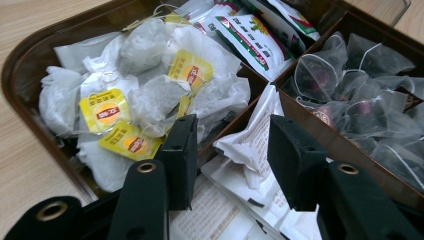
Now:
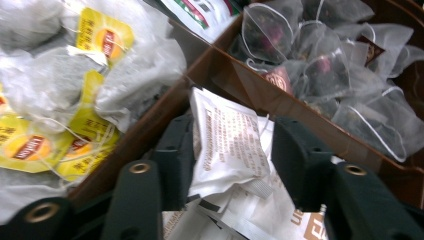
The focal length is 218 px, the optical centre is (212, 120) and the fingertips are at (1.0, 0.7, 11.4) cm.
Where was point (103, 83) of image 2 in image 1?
[191, 105]
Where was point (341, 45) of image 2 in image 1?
[381, 93]
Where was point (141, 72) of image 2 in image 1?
[220, 100]
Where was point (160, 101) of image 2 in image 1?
[231, 123]
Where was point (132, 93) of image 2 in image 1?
[210, 114]
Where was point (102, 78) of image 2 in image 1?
[189, 101]
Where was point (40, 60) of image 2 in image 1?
[150, 84]
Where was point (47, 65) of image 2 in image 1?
[154, 88]
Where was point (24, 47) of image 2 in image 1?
[134, 73]
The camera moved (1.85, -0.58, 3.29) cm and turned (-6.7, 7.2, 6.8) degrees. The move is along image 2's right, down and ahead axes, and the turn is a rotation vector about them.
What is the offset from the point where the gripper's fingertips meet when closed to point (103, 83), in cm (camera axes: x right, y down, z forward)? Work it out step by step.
Match in image 1: (191, 105)
Lens distortion: small
Without the rotation = (191, 105) rotated by (6.7, -7.2, -6.8) degrees = (159, 83)
Disparity in x = 159 - 103 = 56 px
Pixels from centre = 159 - 212 = -53 px
Depth = (focal length * move right - pixels from centre * move ahead) / disparity = (218 * 1.85 - (-53) * 3.29) / 56 = (403.3 - (-174.37)) / 56 = 577.67 / 56 = 10.3 cm
Right of the camera = (x - centre x) * depth / focal length = (103 - 212) * 10.3 / 218 = -5.2 cm
Down from the camera = (y - centre y) * depth / focal length = (83 - 120) * 10.3 / 218 = -1.7 cm
From the fingertips = (right, down, depth) - fingertips = (-5.2, -1.7, 10.3) - (1.0, 0.7, 11.4) = (-6.2, -2.4, -1.1) cm
Would the fingertips close on that exact spot? no
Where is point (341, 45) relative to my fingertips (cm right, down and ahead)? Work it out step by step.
Match in image 1: (381, 93)
Lens distortion: small
Without the rotation = (381, 93) rotated by (6.7, -7.2, -6.8) degrees = (339, 53)
Disparity in y = 53 - 45 = 8 px, too small to triangulate
Estimated depth: about 13.4 cm
Right of the camera = (x - centre x) * depth / focal length = (341 - 212) * 13.4 / 218 = 7.9 cm
Down from the camera = (y - centre y) * depth / focal length = (45 - 120) * 13.4 / 218 = -4.6 cm
From the fingertips = (right, down, depth) - fingertips = (7.9, -4.6, 13.4) - (1.0, 0.7, 11.4) = (6.9, -5.3, 2.0) cm
Would the fingertips close on that exact spot? no
